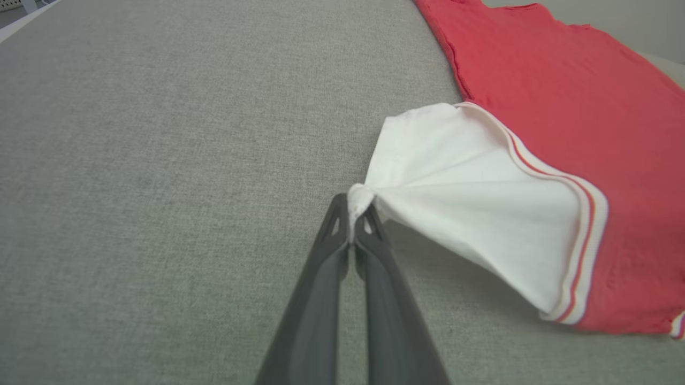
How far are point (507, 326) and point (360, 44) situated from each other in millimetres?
229

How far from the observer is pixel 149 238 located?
0.412ft

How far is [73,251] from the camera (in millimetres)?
118

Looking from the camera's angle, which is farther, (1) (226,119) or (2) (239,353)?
(1) (226,119)

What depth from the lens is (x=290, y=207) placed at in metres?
0.14

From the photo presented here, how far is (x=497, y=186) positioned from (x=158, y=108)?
211mm

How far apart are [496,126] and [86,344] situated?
0.25m

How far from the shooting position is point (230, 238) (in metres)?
0.13

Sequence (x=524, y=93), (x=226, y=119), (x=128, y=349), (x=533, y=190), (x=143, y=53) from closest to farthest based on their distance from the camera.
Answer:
(x=128, y=349) < (x=533, y=190) < (x=226, y=119) < (x=143, y=53) < (x=524, y=93)

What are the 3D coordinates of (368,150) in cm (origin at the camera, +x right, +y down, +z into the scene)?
(1.7, -2.1, 16.5)

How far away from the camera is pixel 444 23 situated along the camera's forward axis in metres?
0.27

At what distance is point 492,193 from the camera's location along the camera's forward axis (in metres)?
0.14

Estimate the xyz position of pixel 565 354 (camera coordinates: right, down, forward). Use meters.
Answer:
(0.114, 0.087, 0.126)

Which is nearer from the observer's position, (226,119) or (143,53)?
(226,119)

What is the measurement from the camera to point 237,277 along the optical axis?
123 mm

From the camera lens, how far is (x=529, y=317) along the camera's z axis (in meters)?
0.13

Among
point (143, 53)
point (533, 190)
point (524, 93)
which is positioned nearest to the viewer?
point (533, 190)

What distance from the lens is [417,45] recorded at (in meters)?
0.24

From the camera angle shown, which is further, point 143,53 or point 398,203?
point 143,53

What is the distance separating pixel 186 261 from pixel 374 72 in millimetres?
181

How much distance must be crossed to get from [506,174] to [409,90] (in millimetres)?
93

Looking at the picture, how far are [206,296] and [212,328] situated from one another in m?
0.01

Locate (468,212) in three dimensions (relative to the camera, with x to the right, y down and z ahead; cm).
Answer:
(6.8, 1.5, 13.8)
